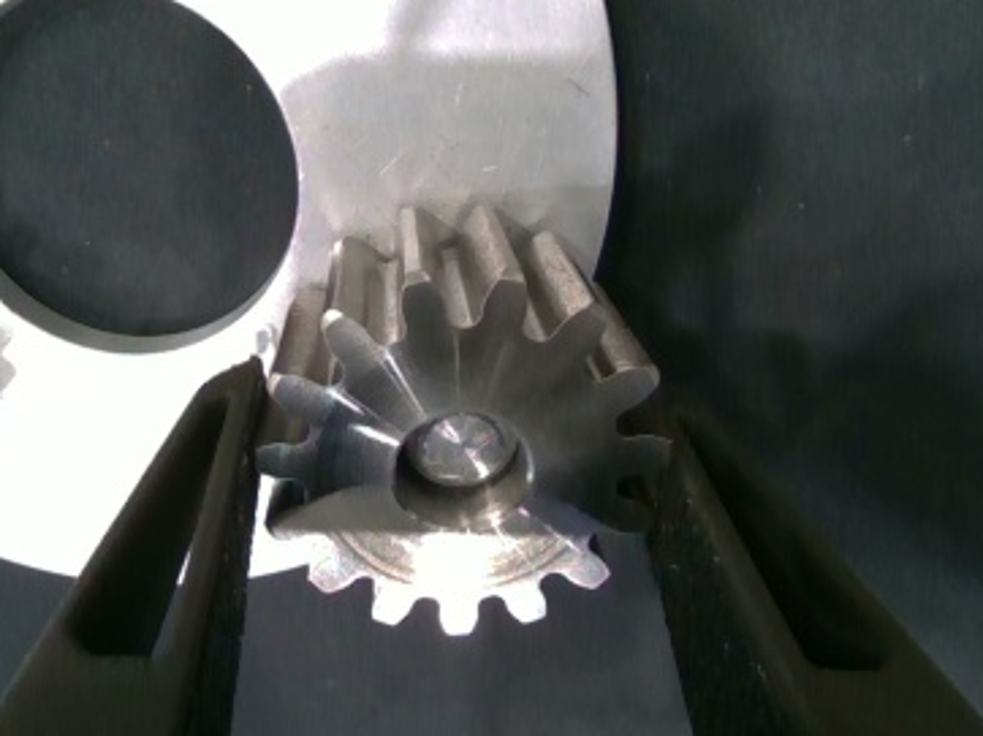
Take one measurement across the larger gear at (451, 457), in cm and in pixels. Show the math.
Real size ≈ 5.7 cm
Endpoints: (391, 624), (532, 236)
Size in the image = sqrt((532 - 391)^2 + (624 - 236)^2) = 413 px
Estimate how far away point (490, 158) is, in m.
0.127
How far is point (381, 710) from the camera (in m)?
0.181
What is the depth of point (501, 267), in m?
0.105
